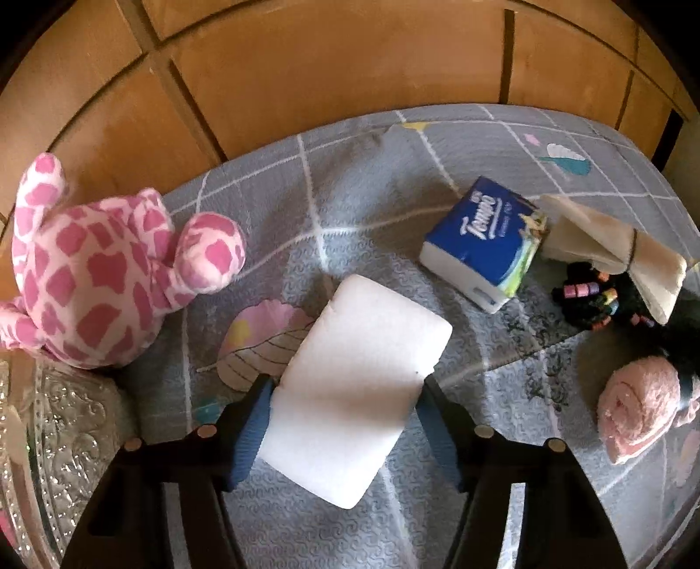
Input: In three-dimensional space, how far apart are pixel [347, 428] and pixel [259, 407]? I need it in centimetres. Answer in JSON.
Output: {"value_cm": 3.6}
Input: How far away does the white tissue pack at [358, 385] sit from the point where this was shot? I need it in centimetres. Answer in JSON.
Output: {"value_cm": 10.5}
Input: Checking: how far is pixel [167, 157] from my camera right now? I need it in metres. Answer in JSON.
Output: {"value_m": 0.227}
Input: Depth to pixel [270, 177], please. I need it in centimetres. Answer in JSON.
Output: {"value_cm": 20.3}
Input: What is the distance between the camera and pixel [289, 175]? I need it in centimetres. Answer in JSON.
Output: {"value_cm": 19.9}
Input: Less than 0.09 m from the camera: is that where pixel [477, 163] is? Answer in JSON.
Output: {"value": false}
